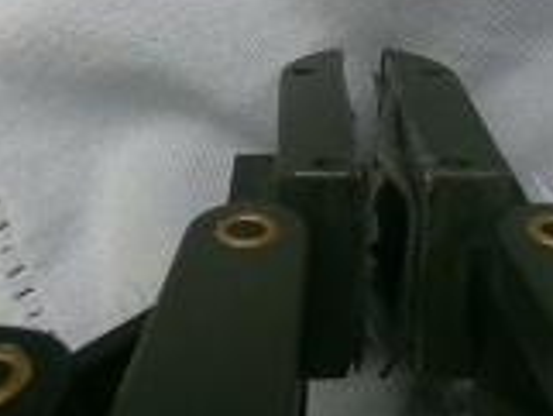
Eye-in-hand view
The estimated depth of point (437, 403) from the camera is 9.8 cm.
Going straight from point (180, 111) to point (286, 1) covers 2.4 cm.
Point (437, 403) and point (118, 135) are 6.3 cm apart.
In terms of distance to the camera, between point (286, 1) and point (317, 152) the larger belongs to point (286, 1).
